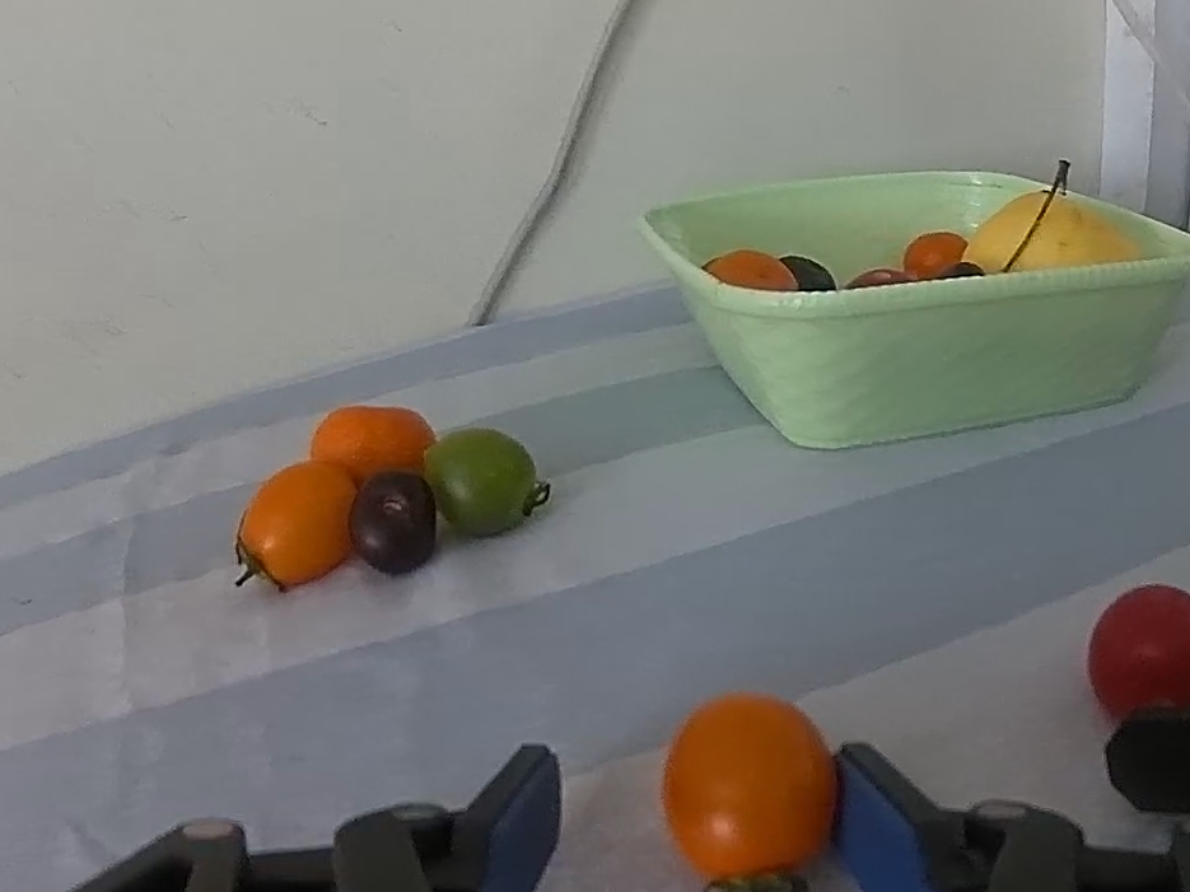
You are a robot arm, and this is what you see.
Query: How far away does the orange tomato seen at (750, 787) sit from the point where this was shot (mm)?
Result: It's about 135mm away.
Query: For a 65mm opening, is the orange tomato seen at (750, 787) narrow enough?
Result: yep
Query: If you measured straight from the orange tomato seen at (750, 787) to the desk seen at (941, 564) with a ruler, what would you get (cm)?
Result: 10.9cm
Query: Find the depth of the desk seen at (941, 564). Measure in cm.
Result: Depth: 22.7cm.
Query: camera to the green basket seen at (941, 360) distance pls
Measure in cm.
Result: About 25.9cm.
